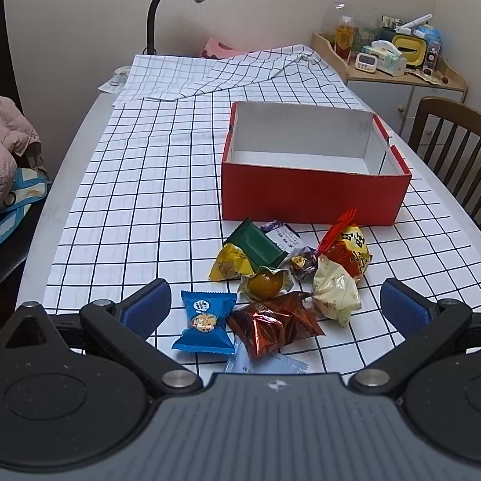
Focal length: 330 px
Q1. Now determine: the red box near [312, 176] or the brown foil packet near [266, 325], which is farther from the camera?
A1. red box

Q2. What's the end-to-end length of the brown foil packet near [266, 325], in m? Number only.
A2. 0.085

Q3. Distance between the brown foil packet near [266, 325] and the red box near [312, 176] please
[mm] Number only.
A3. 213

